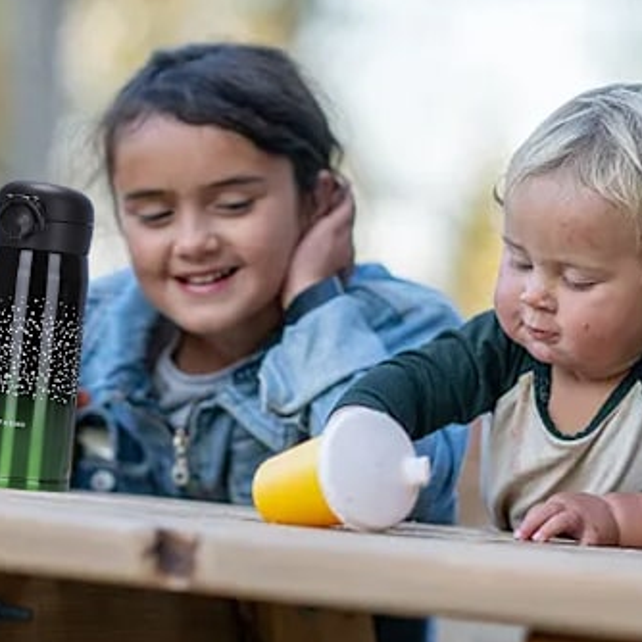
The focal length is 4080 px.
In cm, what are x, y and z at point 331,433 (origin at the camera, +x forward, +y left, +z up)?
(343, -1, -9)

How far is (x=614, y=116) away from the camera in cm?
381

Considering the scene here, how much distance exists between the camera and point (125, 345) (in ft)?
16.7

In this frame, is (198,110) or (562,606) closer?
(562,606)

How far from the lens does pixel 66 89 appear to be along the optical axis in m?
18.9

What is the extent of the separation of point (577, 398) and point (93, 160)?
1389 millimetres

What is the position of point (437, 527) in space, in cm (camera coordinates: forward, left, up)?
(386, -11, -20)

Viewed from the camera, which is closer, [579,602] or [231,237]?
[579,602]

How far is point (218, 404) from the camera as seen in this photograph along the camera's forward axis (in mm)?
4879

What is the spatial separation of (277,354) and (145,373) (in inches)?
16.1

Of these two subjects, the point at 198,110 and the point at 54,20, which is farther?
the point at 54,20

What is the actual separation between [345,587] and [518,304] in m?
1.32

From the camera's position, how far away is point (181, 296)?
4851 millimetres

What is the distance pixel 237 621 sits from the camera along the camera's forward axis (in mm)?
4511

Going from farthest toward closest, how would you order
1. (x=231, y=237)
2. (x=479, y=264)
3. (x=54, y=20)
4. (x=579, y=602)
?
(x=479, y=264), (x=54, y=20), (x=231, y=237), (x=579, y=602)

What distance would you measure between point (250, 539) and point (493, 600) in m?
0.24

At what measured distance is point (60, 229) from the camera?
422 cm

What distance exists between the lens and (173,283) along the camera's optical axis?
4.86 metres

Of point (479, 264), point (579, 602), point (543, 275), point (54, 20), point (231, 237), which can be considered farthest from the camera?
point (479, 264)

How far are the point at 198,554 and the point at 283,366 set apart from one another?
196 centimetres

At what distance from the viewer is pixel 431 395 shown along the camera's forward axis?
13.1 ft

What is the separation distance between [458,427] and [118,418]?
0.52 meters

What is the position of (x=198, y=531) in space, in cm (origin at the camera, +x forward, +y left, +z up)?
(272, 8, -14)
